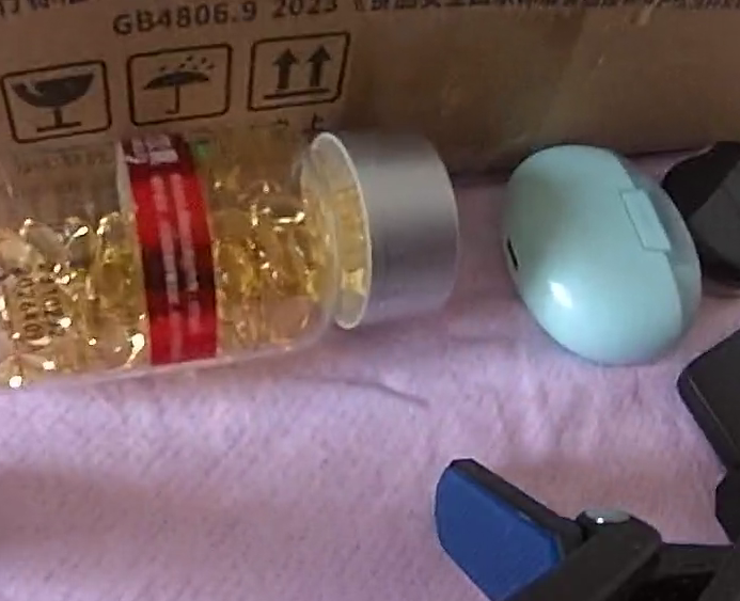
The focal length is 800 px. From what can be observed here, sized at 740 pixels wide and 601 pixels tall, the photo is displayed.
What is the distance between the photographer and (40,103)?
0.138 meters

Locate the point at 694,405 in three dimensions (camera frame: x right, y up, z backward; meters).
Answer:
(0.079, -0.025, -0.179)

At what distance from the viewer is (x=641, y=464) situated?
0.174m

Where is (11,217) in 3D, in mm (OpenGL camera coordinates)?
(-67, 16, -138)

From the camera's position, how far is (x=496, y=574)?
0.122 meters

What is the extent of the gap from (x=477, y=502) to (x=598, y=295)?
6.7 centimetres

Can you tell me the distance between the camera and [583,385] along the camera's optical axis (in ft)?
0.596

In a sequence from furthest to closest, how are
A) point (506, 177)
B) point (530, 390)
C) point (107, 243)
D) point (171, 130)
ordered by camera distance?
point (506, 177), point (530, 390), point (171, 130), point (107, 243)

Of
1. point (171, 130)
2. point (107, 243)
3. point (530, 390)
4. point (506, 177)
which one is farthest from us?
point (506, 177)

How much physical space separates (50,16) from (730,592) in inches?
5.24

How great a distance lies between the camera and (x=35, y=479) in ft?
0.470

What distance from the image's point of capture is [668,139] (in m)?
0.218

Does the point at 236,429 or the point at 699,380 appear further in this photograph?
the point at 699,380

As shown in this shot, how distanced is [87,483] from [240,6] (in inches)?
3.76

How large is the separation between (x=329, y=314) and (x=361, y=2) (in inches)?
2.36

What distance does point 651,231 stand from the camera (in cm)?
18.5

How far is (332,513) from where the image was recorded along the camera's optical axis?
0.504ft

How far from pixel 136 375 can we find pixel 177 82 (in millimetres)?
57

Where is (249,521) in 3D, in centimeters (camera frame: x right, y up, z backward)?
(-2.2, -4.3, -14.9)

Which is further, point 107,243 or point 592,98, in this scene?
point 592,98

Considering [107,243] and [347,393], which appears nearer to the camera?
[107,243]

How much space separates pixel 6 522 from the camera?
137mm

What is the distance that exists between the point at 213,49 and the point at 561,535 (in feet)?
0.341
